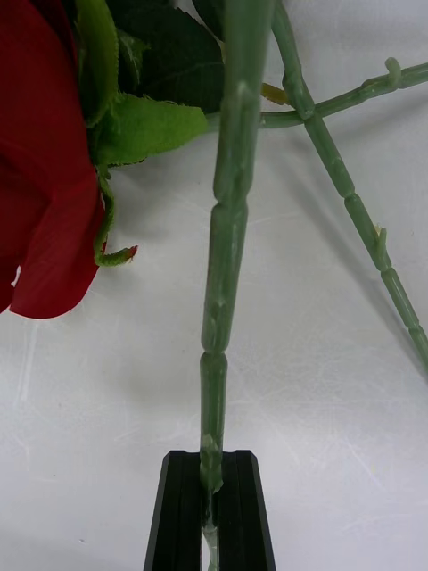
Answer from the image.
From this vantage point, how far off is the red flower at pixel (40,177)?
2.7 inches.
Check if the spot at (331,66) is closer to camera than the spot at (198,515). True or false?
False.
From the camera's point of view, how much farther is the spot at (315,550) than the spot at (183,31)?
3.6 inches.
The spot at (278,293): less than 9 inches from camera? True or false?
True.
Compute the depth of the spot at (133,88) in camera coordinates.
3.7 inches.
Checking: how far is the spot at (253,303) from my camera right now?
5.6 inches.
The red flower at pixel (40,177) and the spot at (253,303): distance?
3.7 inches.
